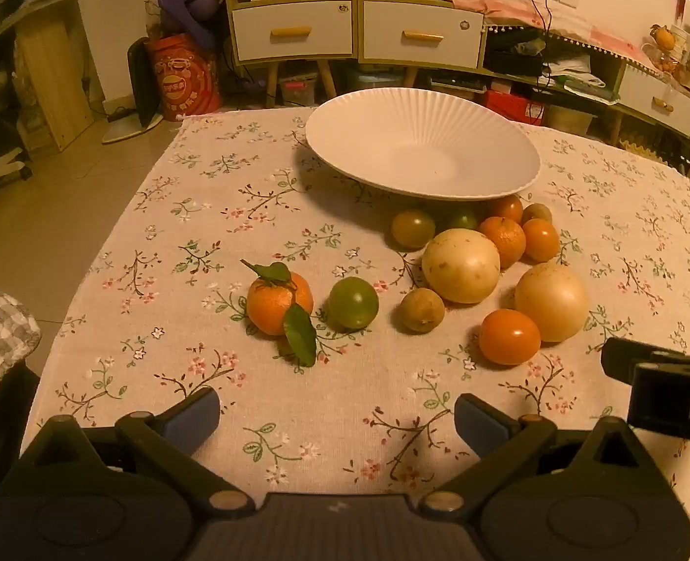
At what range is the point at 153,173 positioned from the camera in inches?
13.31

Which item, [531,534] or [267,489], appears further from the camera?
[267,489]

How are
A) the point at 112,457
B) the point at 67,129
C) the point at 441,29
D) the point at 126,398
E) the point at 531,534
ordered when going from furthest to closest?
the point at 67,129
the point at 441,29
the point at 126,398
the point at 112,457
the point at 531,534

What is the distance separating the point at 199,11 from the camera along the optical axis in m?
0.88

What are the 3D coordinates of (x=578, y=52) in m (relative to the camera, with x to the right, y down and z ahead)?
(0.812, -0.816, 0.893)

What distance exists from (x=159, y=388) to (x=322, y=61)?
1.16m

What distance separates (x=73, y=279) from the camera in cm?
73.3

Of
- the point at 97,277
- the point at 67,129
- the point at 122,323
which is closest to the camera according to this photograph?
the point at 122,323

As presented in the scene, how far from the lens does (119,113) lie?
1.34 m

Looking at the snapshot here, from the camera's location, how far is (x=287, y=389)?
0.19m

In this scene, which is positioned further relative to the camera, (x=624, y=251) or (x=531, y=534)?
(x=624, y=251)

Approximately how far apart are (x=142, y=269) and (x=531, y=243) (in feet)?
0.96

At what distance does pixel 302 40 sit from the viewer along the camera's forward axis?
958mm

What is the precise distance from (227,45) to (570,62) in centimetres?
121.0

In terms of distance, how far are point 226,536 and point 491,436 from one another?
0.285 ft

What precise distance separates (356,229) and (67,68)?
5.964 ft

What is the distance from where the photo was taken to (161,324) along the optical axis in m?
0.22

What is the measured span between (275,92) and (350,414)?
122.3 cm

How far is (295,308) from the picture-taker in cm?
19.1

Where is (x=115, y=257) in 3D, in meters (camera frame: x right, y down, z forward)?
(-0.186, -0.022, 0.256)

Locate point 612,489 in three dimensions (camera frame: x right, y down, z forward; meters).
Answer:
(0.052, 0.038, 0.047)

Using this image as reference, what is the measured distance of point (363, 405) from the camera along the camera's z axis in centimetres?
18.6

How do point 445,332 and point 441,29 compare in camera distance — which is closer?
point 445,332
